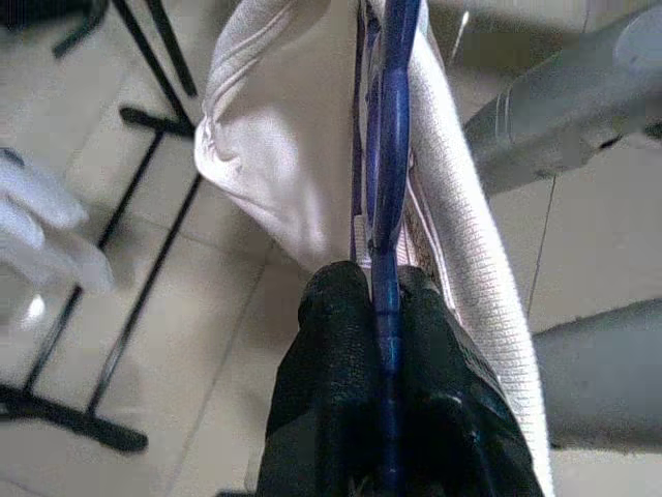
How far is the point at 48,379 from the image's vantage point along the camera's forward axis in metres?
0.85

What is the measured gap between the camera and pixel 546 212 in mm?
935

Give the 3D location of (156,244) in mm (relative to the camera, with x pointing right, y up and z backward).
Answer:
(-396, 13, -928)

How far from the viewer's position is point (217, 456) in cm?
79.6

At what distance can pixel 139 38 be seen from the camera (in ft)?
2.38

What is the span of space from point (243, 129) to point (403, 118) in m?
0.14

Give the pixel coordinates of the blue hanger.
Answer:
[392, 155]

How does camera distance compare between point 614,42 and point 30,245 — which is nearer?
point 614,42

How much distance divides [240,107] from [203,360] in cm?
75.3

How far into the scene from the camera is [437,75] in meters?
0.09

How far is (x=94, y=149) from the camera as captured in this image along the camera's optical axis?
3.306 feet

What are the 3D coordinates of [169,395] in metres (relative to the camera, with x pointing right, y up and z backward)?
(-0.329, -0.285, -0.827)

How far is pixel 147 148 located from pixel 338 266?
1.06 meters

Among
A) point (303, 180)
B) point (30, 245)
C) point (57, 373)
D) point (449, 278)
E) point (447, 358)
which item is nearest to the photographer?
point (447, 358)

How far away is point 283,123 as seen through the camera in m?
0.18

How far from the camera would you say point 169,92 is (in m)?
0.86

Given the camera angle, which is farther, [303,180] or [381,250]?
[303,180]

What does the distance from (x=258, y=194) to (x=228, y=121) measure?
0.135 feet
